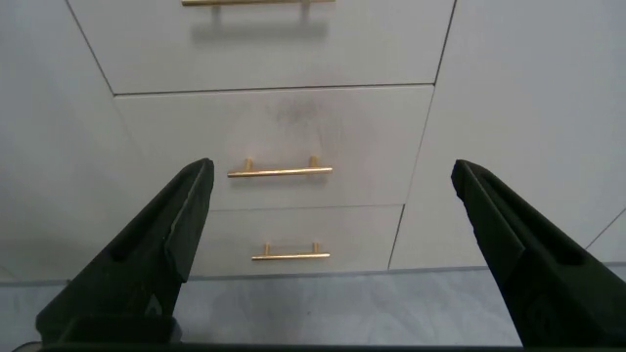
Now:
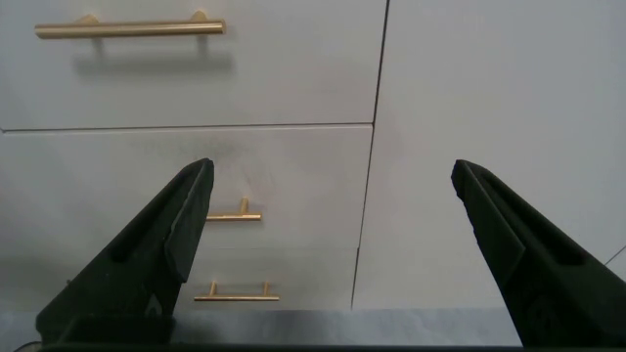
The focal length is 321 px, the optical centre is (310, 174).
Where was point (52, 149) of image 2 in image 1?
[156, 111]
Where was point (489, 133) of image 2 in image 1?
[530, 91]
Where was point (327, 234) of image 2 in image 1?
[378, 191]
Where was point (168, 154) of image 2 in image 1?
[255, 115]
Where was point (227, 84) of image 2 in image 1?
[318, 48]
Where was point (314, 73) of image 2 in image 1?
[392, 38]
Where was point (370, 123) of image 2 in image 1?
[431, 84]
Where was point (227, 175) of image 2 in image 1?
[302, 134]
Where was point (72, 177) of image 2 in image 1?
[167, 138]
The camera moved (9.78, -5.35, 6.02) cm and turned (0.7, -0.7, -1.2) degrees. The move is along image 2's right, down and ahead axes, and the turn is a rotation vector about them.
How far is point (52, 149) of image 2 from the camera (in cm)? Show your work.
Same point in image 1: (156, 111)
Lens distortion: small
With the camera's turn undone = (156, 111) rotated by (-0.7, 0.7, 1.2) degrees = (162, 112)
Shift in x = 162 - 52 = 110 px
Pixels from centre = 162 - 310 = -148 px
Depth = (focal length × move right - pixels from centre × move ahead) / shift = (321 × 9.78 - (-148) × 6.02) / 110 = (3139.38 - (-890.96)) / 110 = 4030.34 / 110 = 36.6 cm
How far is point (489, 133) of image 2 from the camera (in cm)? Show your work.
Same point in image 1: (530, 91)
Lens distortion: small
With the camera's turn undone = (530, 91) rotated by (-0.7, 0.7, 1.2) degrees = (537, 99)
Shift in x = 537 - 489 = 48 px
Pixels from centre = 537 - 310 = 227 px
Depth = (focal length × move right - pixels from centre × move ahead) / shift = (321 × 9.78 - 227 × 6.02) / 48 = (3139.38 - 1366.54) / 48 = 1772.84 / 48 = 36.9 cm
